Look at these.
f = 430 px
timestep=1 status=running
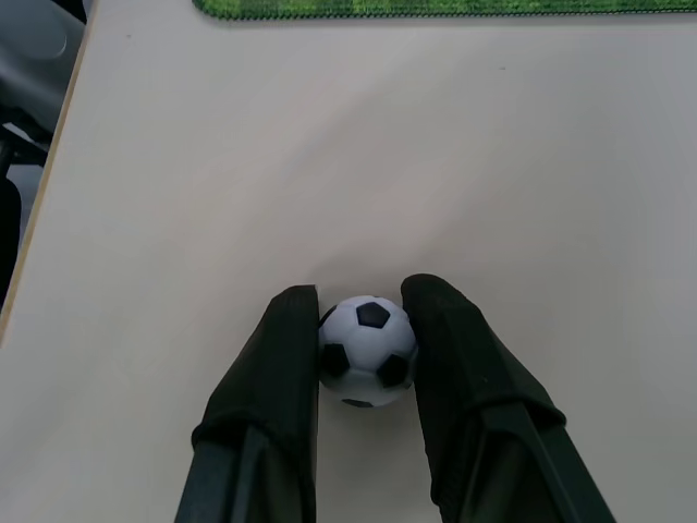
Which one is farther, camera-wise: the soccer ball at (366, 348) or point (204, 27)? point (204, 27)
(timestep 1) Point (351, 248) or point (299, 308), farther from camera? point (351, 248)
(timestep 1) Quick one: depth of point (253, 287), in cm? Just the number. 10.3
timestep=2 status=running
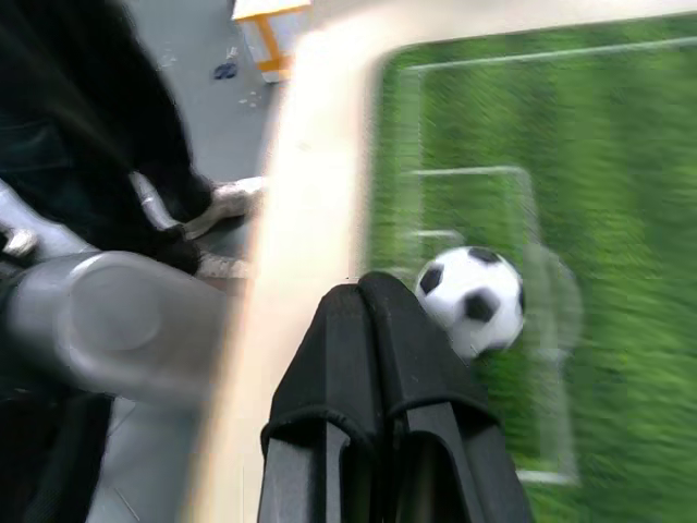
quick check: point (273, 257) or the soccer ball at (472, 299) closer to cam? soccer ball at (472, 299)
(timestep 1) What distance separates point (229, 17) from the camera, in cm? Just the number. 13.2
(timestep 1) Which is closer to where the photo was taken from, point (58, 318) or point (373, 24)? point (58, 318)
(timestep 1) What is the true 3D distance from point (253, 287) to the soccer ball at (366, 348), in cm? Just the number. 3.7
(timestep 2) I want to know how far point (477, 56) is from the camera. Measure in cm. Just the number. 14.5
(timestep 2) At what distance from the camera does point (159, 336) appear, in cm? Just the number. 29.1
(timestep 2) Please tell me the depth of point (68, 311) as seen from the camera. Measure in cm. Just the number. 25.7
